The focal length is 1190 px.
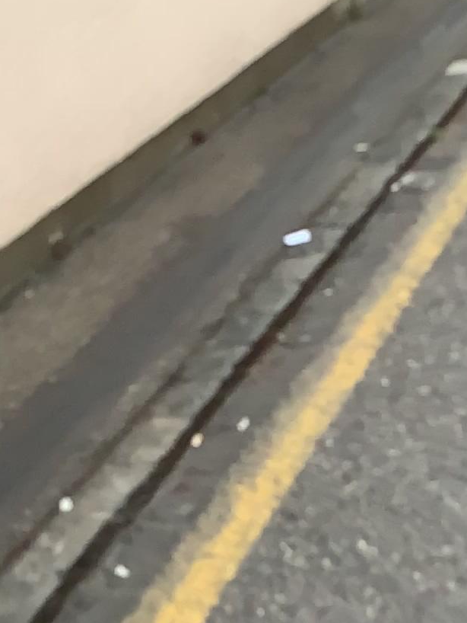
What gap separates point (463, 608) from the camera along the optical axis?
1.86 meters

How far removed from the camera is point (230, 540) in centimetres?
215

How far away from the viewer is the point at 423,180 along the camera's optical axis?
11.8ft

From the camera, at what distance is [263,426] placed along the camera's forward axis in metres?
2.48

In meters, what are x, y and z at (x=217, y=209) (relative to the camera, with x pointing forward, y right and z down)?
(3.53, -0.04, -0.30)

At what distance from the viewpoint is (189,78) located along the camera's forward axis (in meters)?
4.01

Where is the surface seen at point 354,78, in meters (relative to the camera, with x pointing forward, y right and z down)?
(4.55, 0.46, -0.89)

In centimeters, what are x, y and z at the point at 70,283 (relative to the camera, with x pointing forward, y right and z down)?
(319, -43, -7)

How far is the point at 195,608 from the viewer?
2.00m

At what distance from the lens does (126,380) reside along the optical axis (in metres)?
2.69

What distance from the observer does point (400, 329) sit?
275 centimetres

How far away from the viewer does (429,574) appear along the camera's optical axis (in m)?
1.95
